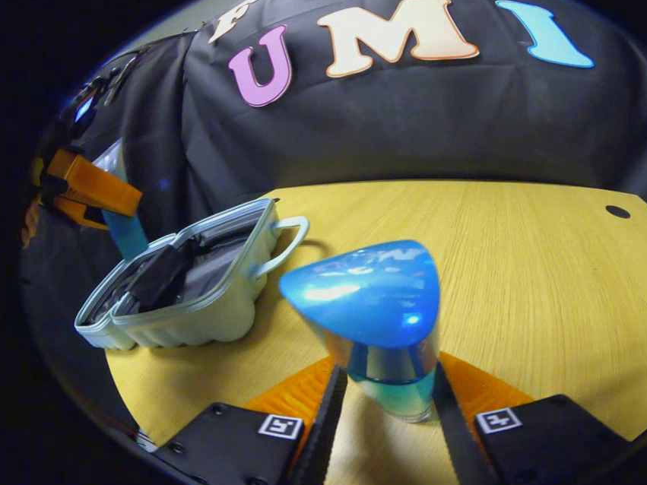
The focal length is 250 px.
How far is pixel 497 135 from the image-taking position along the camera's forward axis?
0.367m

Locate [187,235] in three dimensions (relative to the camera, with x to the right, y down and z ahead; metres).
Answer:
(-0.304, -0.022, 0.475)

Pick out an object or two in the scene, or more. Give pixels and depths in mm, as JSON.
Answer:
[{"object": "glossy blue cap", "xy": [372, 299], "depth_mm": 62}, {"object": "wooden table", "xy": [566, 276], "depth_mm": 153}]

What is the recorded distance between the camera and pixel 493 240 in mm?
253

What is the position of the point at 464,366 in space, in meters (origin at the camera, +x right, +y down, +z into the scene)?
(0.071, 0.076, 0.098)

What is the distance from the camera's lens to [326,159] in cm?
65.9

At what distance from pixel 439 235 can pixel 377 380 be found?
27.8 centimetres

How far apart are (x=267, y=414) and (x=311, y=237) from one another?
36.0 cm

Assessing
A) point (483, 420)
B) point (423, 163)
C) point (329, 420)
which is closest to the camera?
point (483, 420)

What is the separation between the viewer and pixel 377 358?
0.062 m

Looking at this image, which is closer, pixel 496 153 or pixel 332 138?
pixel 496 153

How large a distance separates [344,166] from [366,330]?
639 mm

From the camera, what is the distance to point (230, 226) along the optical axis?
1.569 ft

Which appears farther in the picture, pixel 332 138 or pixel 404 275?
pixel 332 138

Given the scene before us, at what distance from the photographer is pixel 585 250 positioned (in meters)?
0.165

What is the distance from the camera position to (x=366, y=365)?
0.223 feet

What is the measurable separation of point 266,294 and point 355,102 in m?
0.524

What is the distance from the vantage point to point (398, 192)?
495mm
